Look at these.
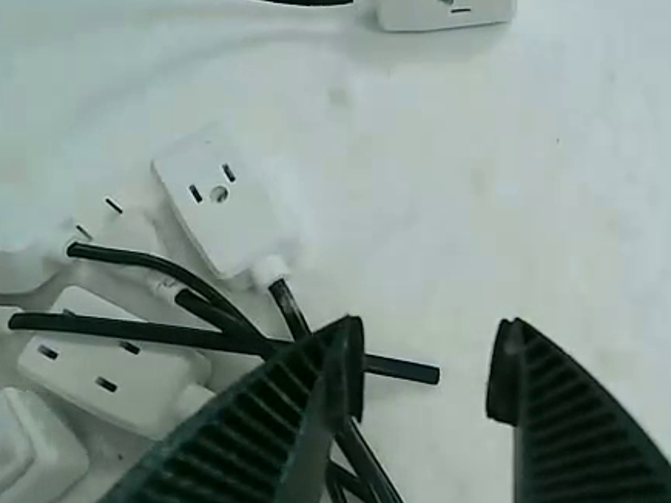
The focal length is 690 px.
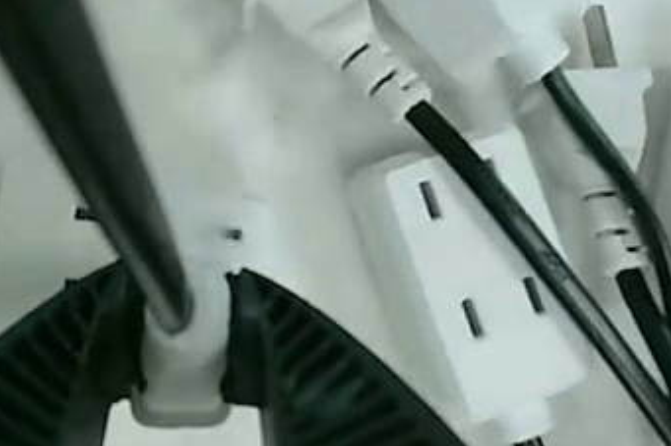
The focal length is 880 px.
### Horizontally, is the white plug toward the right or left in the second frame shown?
right

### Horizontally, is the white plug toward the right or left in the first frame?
left

